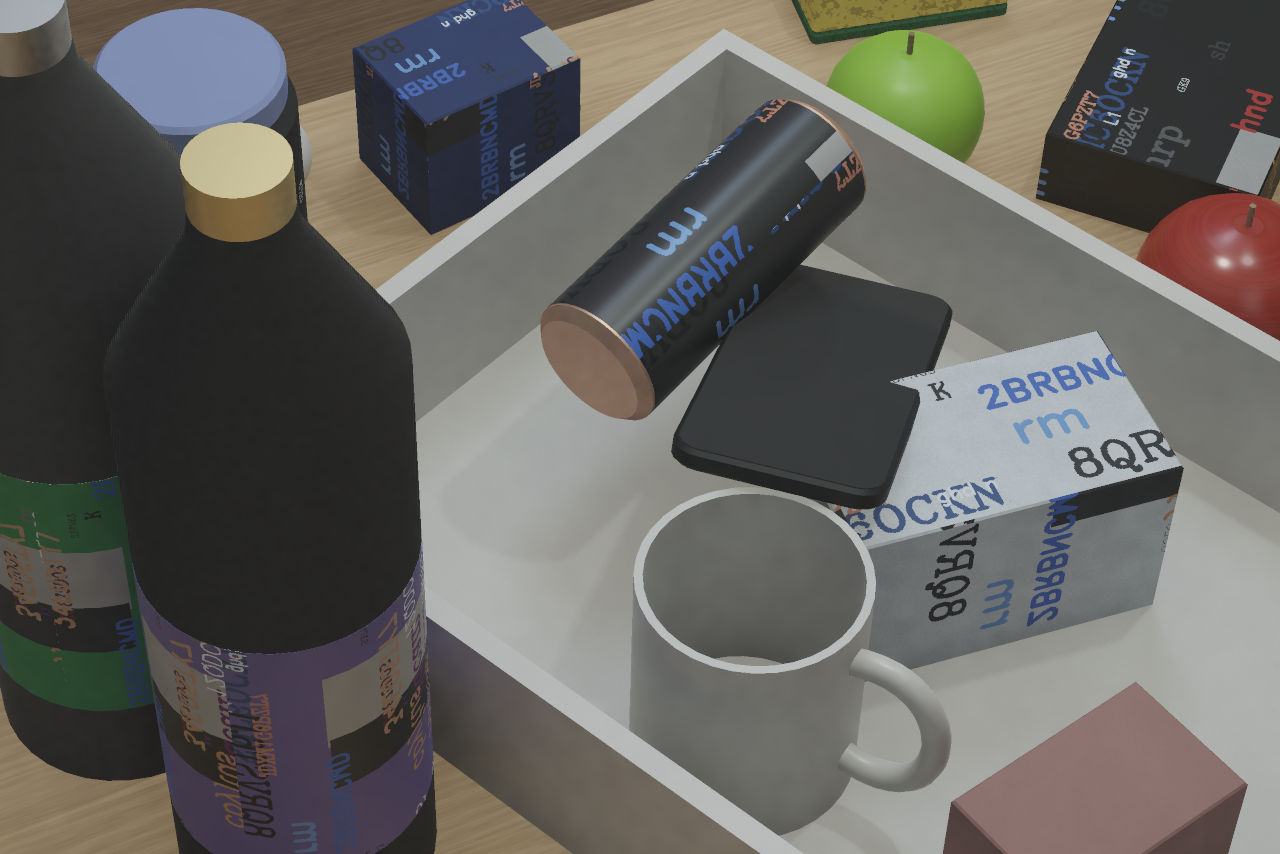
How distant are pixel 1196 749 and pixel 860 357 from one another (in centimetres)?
20.0

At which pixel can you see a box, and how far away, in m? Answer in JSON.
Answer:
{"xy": [464, 106], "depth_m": 1.193}

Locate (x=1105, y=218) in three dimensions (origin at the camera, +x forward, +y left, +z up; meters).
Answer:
(1.243, -0.193, 0.086)

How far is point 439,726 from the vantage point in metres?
1.039

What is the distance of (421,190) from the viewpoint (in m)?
1.218

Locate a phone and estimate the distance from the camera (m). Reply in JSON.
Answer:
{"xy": [816, 389], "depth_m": 1.058}

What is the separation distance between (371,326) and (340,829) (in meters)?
0.195

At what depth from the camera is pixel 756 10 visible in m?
1.333

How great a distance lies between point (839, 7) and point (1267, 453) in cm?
30.5

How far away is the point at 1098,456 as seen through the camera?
3.436 ft

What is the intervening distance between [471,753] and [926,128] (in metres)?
0.341

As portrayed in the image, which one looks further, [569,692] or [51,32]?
[569,692]

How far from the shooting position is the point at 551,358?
1089 millimetres

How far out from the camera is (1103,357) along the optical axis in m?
1.080

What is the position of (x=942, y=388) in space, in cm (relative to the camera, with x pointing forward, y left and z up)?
(106.8, -10.8, 1.4)

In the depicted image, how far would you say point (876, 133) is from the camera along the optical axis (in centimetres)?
116.6

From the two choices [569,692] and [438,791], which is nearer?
[569,692]

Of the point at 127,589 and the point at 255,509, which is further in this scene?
the point at 127,589

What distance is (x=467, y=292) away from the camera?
1137 millimetres
